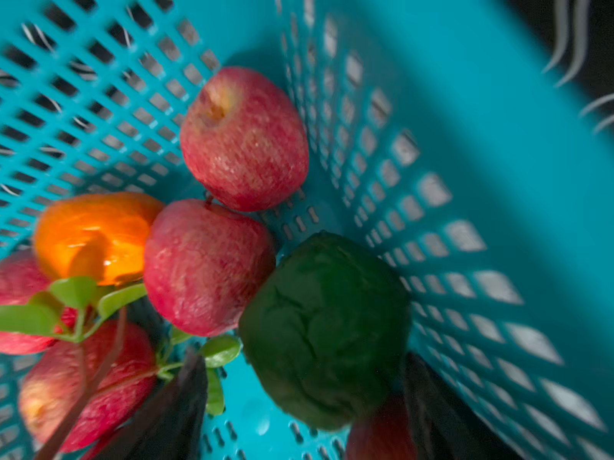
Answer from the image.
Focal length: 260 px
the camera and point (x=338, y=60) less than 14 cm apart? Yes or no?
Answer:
Yes.
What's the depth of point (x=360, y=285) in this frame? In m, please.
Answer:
0.089 m.
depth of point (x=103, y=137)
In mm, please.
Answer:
126 mm.
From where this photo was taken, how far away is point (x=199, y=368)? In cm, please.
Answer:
8.8 cm.
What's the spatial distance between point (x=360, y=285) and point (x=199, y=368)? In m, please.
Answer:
0.061 m.
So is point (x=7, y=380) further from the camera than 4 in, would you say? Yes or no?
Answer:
Yes.
